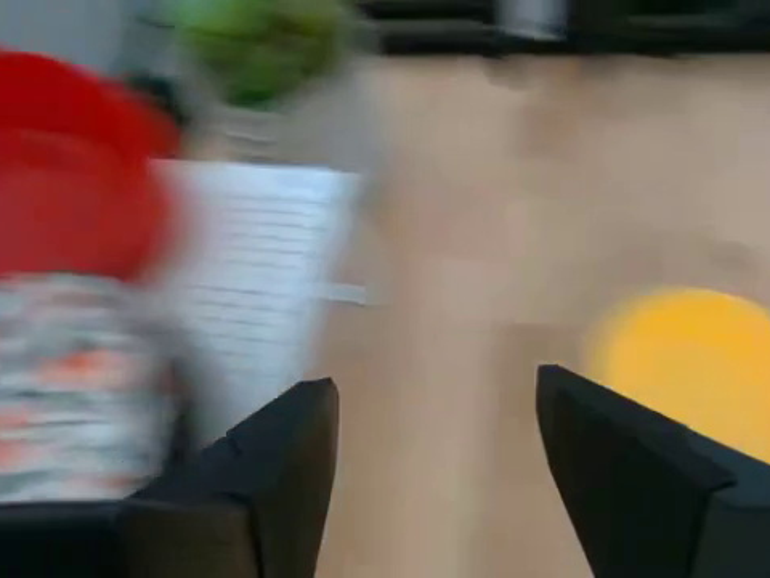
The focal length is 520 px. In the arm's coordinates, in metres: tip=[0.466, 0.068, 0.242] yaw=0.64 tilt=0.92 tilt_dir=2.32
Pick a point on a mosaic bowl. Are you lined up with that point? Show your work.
Mosaic bowl: at (13, 370)
Spot straight below the gripper: (459, 539)
Offset right in the picture ≈ -0.162 m
Offset up in the picture ≈ 0.038 m
Picture right, in the arm's axes = (cos(yaw), sin(yaw)) = (cos(0.64), sin(0.64)) = (0.802, 0.597)
Picture up, in the arm's axes = (-sin(yaw), cos(yaw)) = (-0.597, 0.802)
Move = offset right * picture right + offset up * picture up = -0.162 * (0.802, 0.597) + 0.038 * (-0.597, 0.802) = (-0.153, -0.066) m
Goal = tip + move = (0.466, 0.068) + (-0.153, -0.066) = (0.313, 0.002) m
Length of the move = sqrt((-0.153)^2 + (-0.066)^2) = 0.167 m
Lined up (within 0.02 m)? 0.167 >= 0.02, so no
